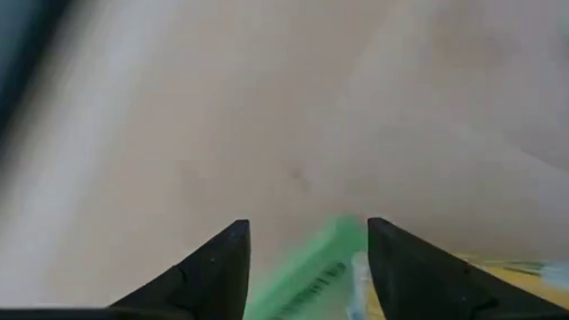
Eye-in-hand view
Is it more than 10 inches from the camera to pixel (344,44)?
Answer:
No
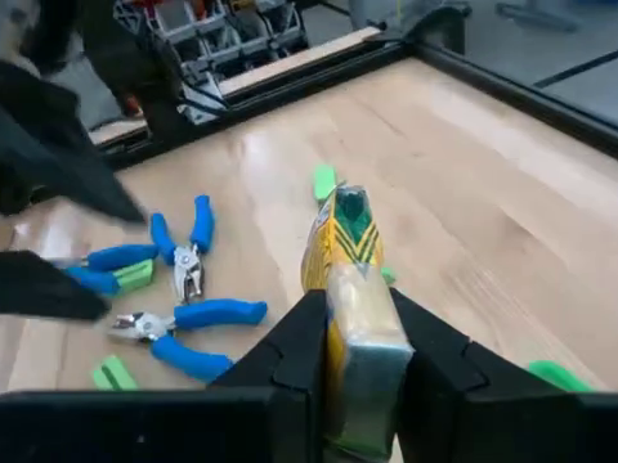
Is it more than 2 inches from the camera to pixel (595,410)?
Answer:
No
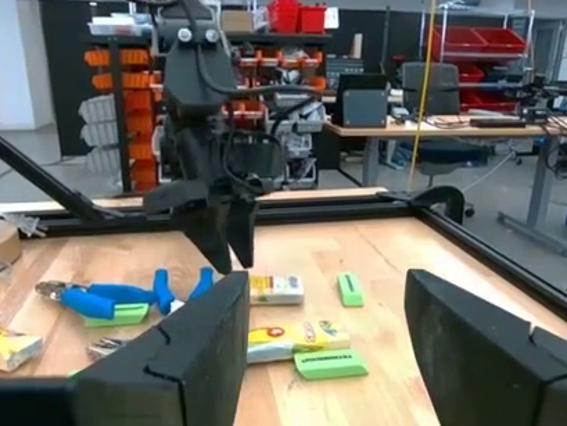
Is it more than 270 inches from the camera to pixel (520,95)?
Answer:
No
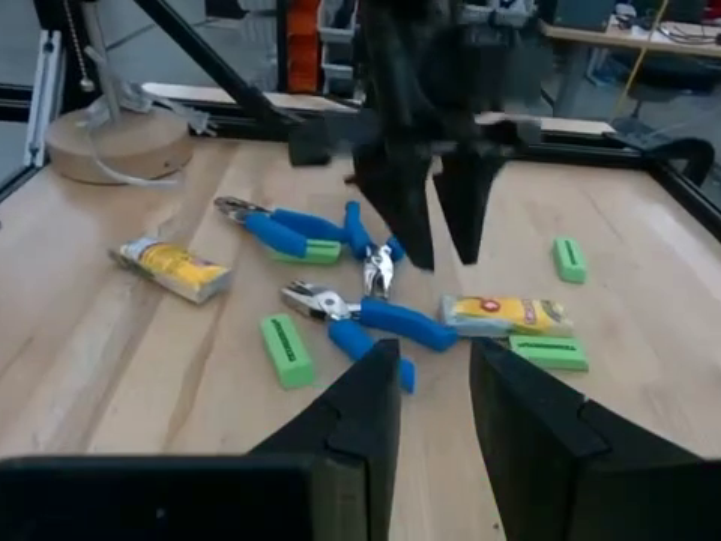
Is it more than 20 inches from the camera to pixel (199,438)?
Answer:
No
